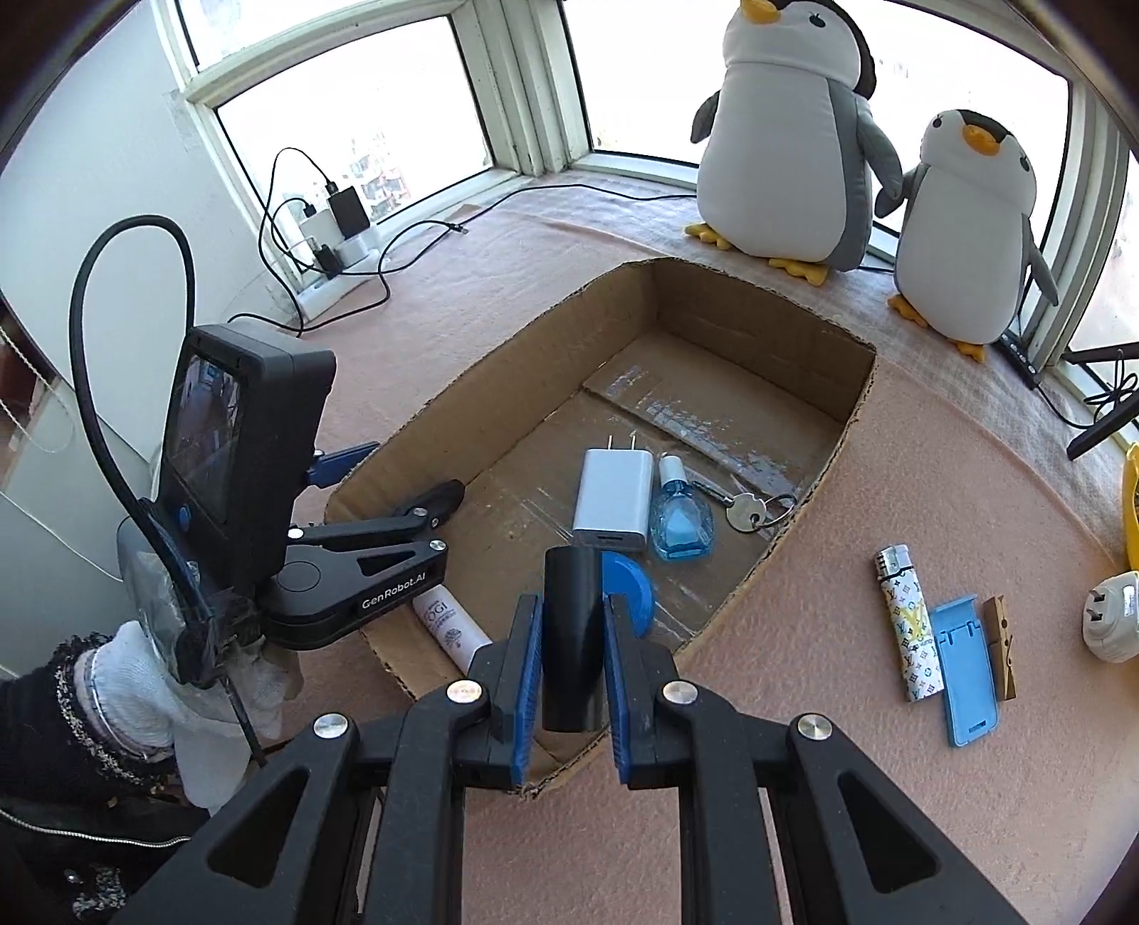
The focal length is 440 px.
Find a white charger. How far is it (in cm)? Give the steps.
Pixel: (614, 492)
Edge pixels: (579, 488), (650, 494)
Span in pixels = √((650 - 579)² + (494 - 488)²) = 71 px
Actual span ≈ 3.4 cm
Depth = focal length · actual span / span in pixels = 440 · 3.4 / 71 = 21.1 cm
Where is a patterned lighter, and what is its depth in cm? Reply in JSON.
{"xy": [895, 570], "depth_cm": 17.4}
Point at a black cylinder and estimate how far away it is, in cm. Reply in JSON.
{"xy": [571, 602], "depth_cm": 11.6}
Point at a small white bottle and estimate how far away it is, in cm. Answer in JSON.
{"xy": [445, 617], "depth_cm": 19.0}
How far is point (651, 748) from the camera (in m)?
0.07
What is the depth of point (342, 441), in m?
0.31
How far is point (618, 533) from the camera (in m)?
0.20
